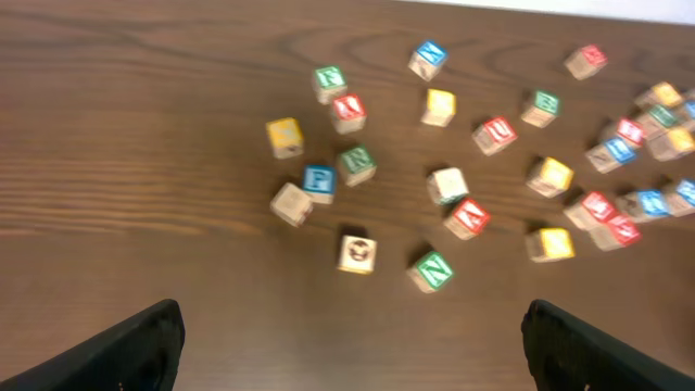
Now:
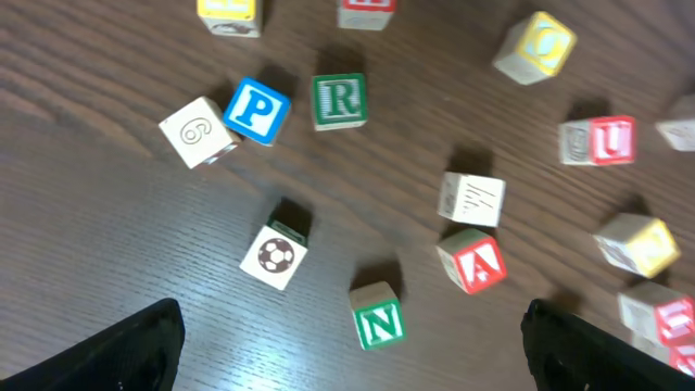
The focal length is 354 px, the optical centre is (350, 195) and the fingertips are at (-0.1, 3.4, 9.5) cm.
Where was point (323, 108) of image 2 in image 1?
[351, 167]
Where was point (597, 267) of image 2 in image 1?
[541, 202]
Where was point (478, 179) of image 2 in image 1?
[444, 171]
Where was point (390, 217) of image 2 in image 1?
[410, 218]
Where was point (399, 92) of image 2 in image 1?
[383, 153]
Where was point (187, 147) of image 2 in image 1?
[289, 210]
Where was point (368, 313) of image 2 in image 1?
[423, 265]
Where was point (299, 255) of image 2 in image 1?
[372, 246]
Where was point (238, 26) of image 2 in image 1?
[295, 147]
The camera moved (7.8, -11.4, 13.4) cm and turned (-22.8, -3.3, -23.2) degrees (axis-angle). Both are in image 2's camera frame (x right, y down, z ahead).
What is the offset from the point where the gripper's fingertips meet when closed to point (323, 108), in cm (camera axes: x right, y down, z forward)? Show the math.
In image 1: (351, 167)
Lens distortion: small
Without the rotation = (351, 167) rotated by (22.8, 3.3, 23.2) degrees = (416, 24)
Shift in x = 416 − 323 = 93 px
Pixels from centre = 416 − 350 = 66 px
Depth = (focal length × move right − pixels from centre × move ahead) / shift = (354 × 7.8 − 66 × 13.4) / 93 = (2761.2 − 884.4) / 93 = 1876.8 / 93 = 20.2 cm
Right of the camera = (x − centre x) × depth / focal length = (323 − 350) × 20.2 / 354 = -1.5 cm
Down from the camera = (y − centre y) × depth / focal length = (108 − 195) × 20.2 / 354 = -5.0 cm
Offset = (right, down, depth) − fingertips = (-1.5, -5.0, 20.2) − (-0.1, 3.4, 9.5) = (-1.4, -8.4, 10.7) cm
Between the fingers? no
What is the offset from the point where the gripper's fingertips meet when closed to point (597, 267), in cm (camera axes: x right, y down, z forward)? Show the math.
In image 1: (541, 202)
Lens distortion: small
Without the rotation = (541, 202) rotated by (22.8, 3.3, 23.2) degrees = (583, 144)
Shift in y = 144 − 267 = -123 px
Pixels from centre = 144 − 195 = -51 px
Depth = (focal length × move down − pixels from centre × move ahead) / shift = (354 × (-11.4) − (-51) × 13.4) / (-123) = (-4035.6 − (-683.4)) / (-123) = -3352.2 / (-123) = 27.3 cm
Right of the camera ≈ 19.3 cm
Down from the camera ≈ 5.6 cm
Offset = (right, down, depth) − fingertips = (19.3, 5.6, 27.3) − (-0.1, 3.4, 9.5) = (19.4, 2.2, 17.8) cm
Between the fingers? no
